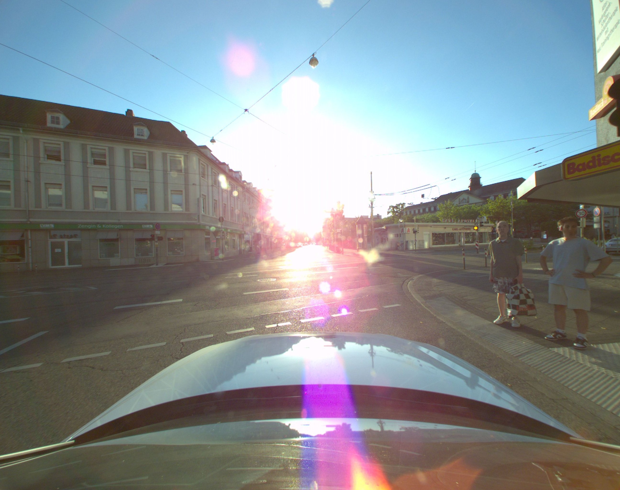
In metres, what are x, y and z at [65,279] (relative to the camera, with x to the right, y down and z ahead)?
(-13.09, 1.85, 12.22)

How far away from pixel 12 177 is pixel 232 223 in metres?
19.5

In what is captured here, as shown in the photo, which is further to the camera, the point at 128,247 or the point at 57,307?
the point at 128,247

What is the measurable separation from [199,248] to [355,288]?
20.6 metres

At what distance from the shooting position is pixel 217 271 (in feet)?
44.3

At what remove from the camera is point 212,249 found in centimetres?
2627

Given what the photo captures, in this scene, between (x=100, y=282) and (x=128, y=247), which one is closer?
(x=100, y=282)

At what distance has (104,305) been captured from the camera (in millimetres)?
6124

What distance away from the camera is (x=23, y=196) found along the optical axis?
18.4 m

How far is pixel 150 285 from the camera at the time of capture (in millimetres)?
9217

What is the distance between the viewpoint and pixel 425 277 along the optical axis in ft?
30.8

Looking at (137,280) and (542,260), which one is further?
(137,280)

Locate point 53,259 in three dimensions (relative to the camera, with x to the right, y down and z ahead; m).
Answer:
(-21.59, 1.33, 19.22)

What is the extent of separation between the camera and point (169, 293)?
7431mm

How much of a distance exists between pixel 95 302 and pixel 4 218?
21291 millimetres

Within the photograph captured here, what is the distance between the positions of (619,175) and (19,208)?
1305 inches

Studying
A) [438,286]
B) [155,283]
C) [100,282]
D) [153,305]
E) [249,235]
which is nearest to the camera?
[153,305]

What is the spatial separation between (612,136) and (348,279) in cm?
757

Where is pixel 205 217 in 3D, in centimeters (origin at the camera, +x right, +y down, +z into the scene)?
(-1181, -277, 2515)

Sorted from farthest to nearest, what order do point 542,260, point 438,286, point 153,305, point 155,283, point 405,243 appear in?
point 405,243 → point 155,283 → point 438,286 → point 153,305 → point 542,260

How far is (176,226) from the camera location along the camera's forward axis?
22.2 meters

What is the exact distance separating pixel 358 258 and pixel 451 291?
520 inches

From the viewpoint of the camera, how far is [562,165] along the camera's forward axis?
5.57m
